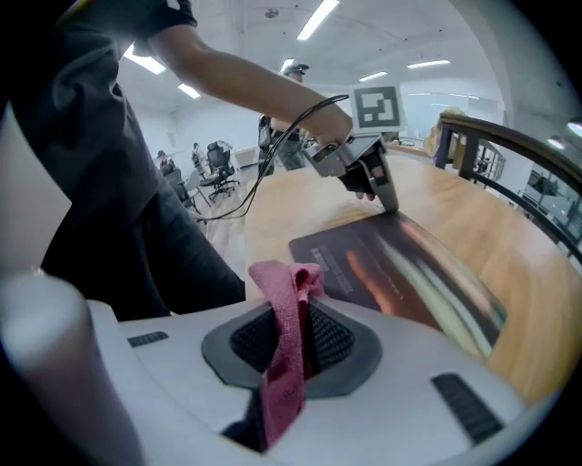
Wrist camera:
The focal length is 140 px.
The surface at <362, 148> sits 152 mm from the camera.
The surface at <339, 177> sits 247 mm from the camera.
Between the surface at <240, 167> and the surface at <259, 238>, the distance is 4121 mm.
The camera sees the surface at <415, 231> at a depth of 163 mm.
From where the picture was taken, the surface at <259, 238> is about 212 mm away.
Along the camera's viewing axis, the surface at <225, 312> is 67 mm out.
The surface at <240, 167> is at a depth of 3598 mm.
